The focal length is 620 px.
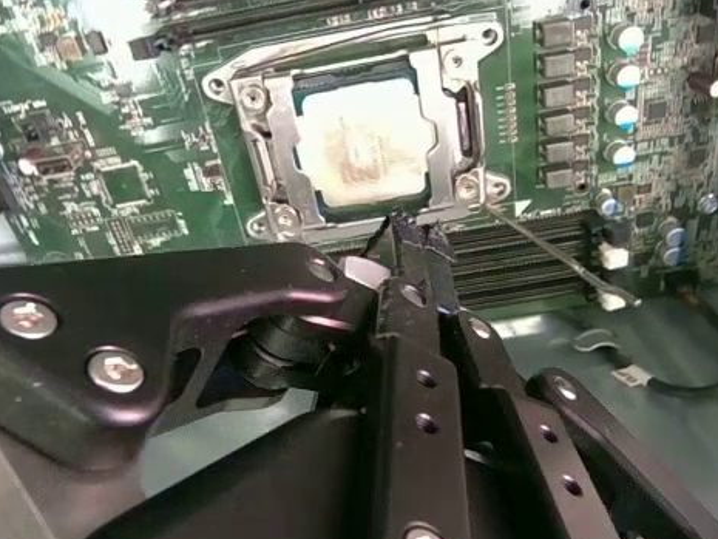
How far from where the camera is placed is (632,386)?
0.744 ft

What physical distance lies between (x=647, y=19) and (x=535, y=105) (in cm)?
4.4

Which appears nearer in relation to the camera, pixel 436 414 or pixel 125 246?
pixel 436 414

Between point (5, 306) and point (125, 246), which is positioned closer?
point (5, 306)

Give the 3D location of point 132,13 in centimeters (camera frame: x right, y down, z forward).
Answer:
(-7.3, -8.3, 20.0)

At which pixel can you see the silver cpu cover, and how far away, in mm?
[280, 128], 214 mm

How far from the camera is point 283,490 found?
0.227ft

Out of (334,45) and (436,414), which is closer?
(436,414)

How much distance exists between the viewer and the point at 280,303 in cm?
10.0

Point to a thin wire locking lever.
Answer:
(561,258)

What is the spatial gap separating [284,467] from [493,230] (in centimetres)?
18.4

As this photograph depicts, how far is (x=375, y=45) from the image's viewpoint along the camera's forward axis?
205 millimetres

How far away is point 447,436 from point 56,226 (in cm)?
21.0

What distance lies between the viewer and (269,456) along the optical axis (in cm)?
7.3

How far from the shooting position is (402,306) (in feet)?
0.383

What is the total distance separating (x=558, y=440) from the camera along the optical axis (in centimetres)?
9.1

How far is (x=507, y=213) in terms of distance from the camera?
0.788ft

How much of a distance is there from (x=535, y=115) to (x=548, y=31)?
2.9cm

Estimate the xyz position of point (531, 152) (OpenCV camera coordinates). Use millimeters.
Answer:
(64, -43, 227)
